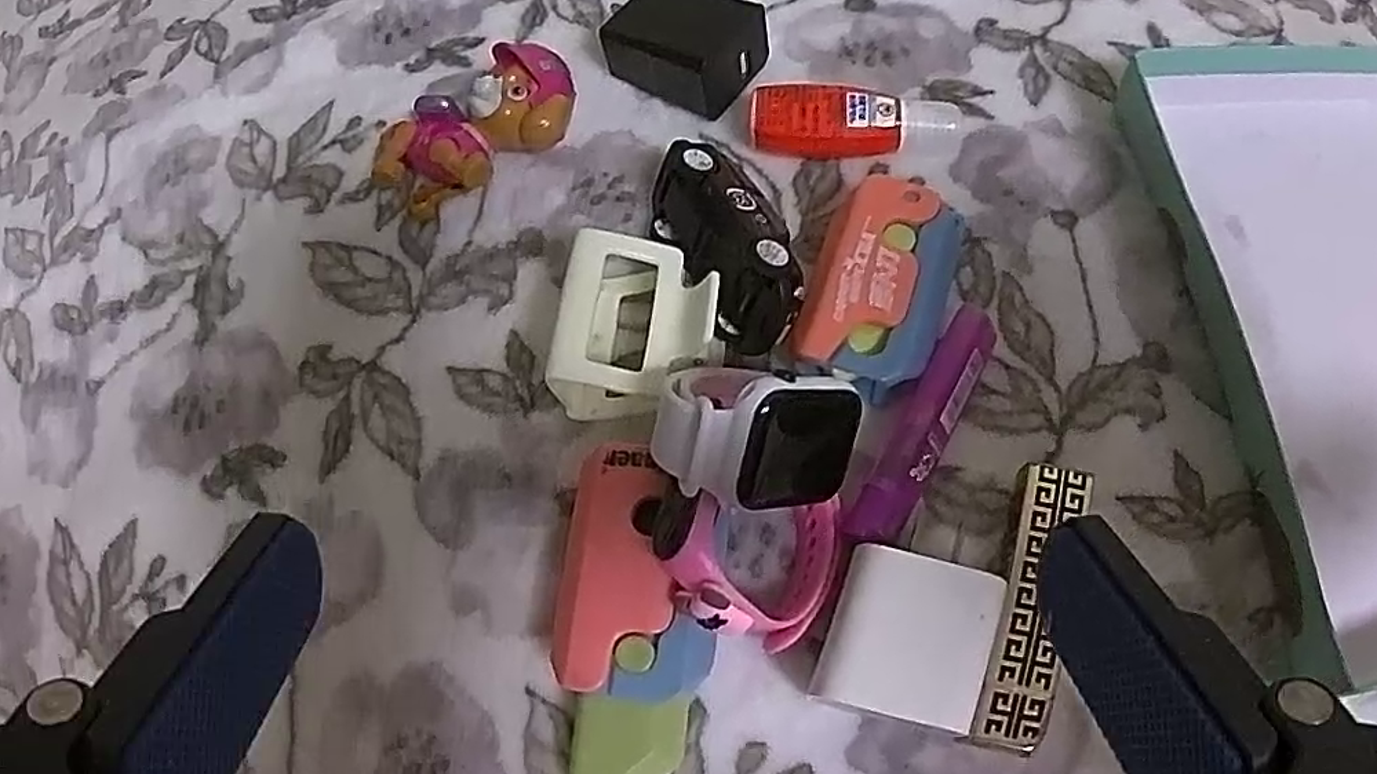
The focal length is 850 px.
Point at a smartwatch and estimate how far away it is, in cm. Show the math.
Location: (735, 437)
Endpoints: (653, 432), (853, 447)
Size in pixels = sqrt((853 - 653)^2 + (447 - 432)^2) = 201 px
Physical size: about 5.1 cm
Distance = focal length * physical size / size in pixels = 850 * 5.1 / 201 = 21.6 cm
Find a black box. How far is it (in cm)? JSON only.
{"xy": [681, 44], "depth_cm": 29.9}
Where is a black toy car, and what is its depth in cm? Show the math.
Location: (713, 212)
Endpoints: (686, 269), (773, 212)
Size in pixels = sqrt((773 - 686)^2 + (269 - 212)^2) = 104 px
Physical size: about 3.2 cm
Distance = focal length * physical size / size in pixels = 850 * 3.2 / 104 = 26.2 cm
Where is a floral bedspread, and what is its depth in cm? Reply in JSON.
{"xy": [93, 299], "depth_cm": 30.9}
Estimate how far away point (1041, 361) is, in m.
0.25
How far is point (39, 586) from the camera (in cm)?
24.1
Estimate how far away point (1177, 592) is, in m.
0.20
